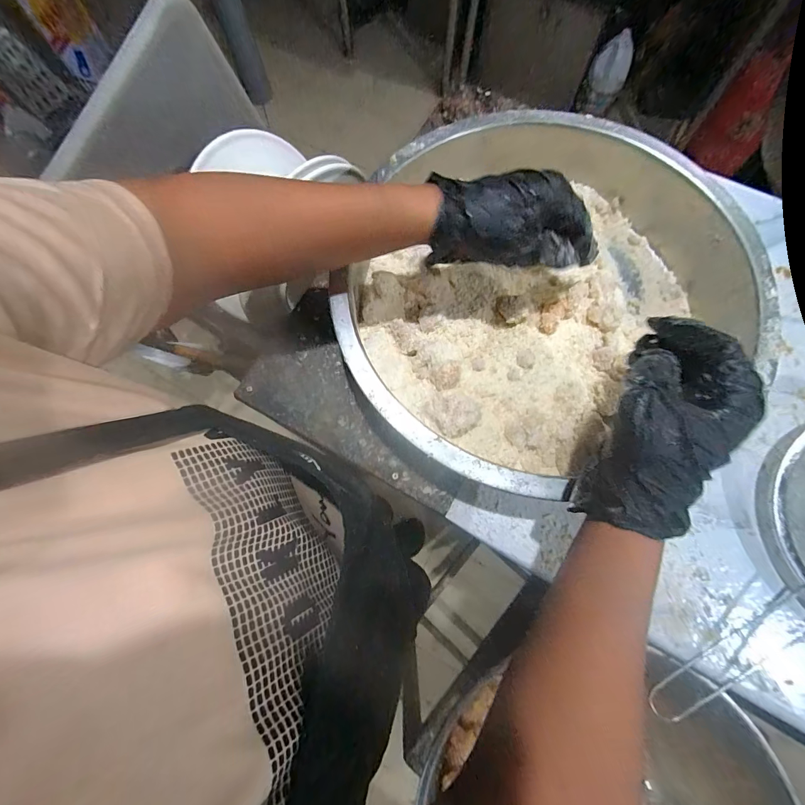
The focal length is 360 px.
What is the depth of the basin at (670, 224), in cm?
35.2
